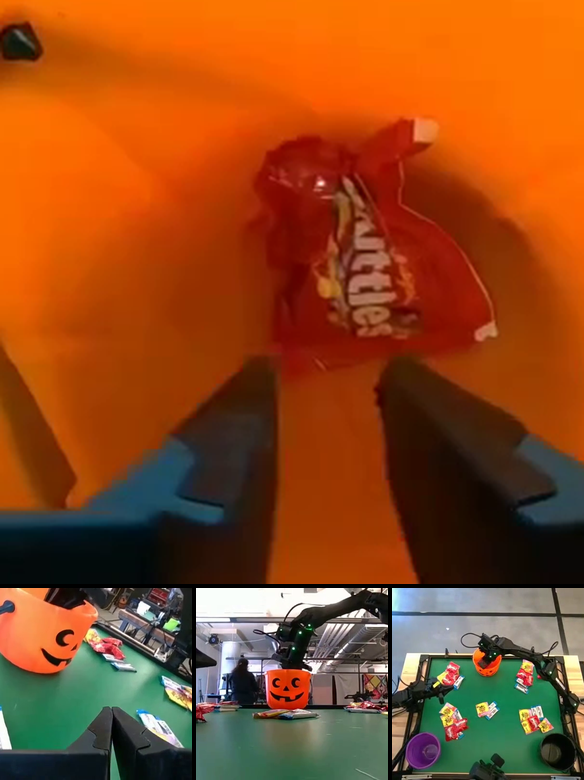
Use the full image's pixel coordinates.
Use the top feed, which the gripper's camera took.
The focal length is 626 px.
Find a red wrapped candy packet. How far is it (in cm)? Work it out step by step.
Pixel: (367, 272)
Endpoints: (268, 263), (447, 232)
Apparent span = √((447 - 268)² + (263 - 232)²) = 182 px
True span ≈ 5.4 cm
Depth = focal length × true span / apparent span = 626 × 5.4 / 182 = 18.6 cm
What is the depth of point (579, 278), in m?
0.17
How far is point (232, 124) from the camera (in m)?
0.15
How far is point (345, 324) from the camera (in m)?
0.17
